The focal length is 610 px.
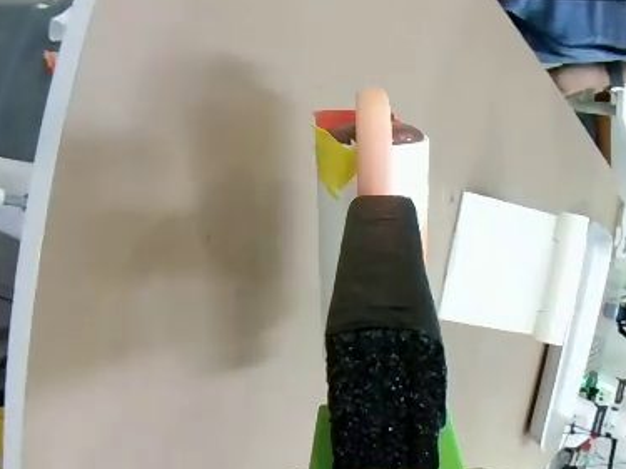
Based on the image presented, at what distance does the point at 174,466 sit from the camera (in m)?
0.258

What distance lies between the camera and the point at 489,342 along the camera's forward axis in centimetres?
59.4

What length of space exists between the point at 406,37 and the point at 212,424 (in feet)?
0.813

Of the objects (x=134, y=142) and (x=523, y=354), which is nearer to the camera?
(x=134, y=142)

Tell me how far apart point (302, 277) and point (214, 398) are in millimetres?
78

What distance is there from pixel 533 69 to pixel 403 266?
514 millimetres

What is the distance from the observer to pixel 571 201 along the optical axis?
0.796 metres

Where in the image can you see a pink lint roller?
[378, 192]

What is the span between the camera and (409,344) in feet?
0.323

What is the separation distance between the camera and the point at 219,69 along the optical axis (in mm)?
241

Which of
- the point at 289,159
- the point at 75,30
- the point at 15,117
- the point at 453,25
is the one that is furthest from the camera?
the point at 15,117

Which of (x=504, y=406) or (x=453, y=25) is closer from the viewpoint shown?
(x=453, y=25)

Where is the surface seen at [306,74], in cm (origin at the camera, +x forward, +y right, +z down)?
(28.6, -0.4, -7.7)

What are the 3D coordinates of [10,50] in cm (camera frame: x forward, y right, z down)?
(66.5, -37.5, -22.7)

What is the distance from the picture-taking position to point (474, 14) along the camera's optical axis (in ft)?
1.412

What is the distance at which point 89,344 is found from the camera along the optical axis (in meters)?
0.212

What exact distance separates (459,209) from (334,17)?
216 millimetres

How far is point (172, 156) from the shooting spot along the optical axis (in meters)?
0.230
